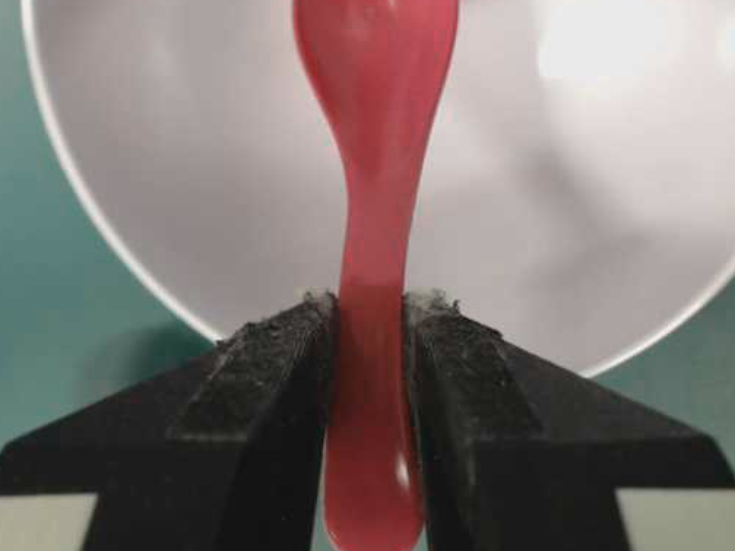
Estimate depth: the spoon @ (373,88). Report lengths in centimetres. 16.4 centimetres
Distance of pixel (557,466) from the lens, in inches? 3.1 inches
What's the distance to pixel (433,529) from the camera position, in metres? 0.119 metres
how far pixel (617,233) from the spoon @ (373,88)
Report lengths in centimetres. 6.6 centimetres
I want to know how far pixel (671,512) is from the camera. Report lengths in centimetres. 7.5 centimetres
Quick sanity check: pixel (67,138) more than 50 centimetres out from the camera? No
